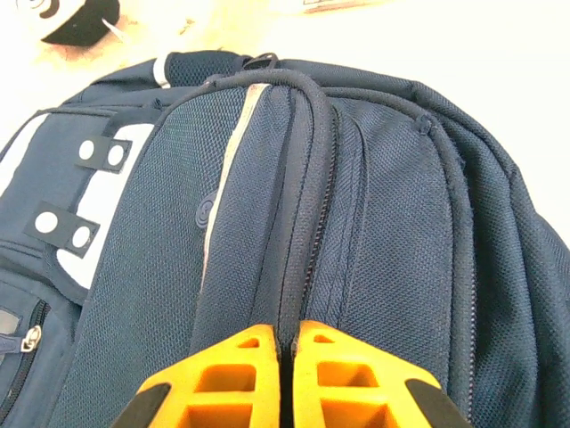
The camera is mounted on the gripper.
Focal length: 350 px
Between the surface at (59,122) and the surface at (223,233), what's closest to the camera?
=> surface at (223,233)
Between the surface at (133,216) and the surface at (338,221), what's closest to the camera?
=> surface at (338,221)
What's the distance to the surface at (514,414) from the camera position, in metres? Just the number.
=> 0.120
Roughly how far is the surface at (272,209) from the surface at (338,221) in the actual scene, in metres? Just the number.
=> 0.024
So how far away from us is the surface at (354,292) in this picture, in metres? Just the number.
=> 0.112
Can you estimate how far the surface at (223,233) is from the surface at (354,292), in metres? Just the number.
=> 0.049
Could you check if the surface at (272,209) is closer to the camera than 0.2 m?
=> Yes
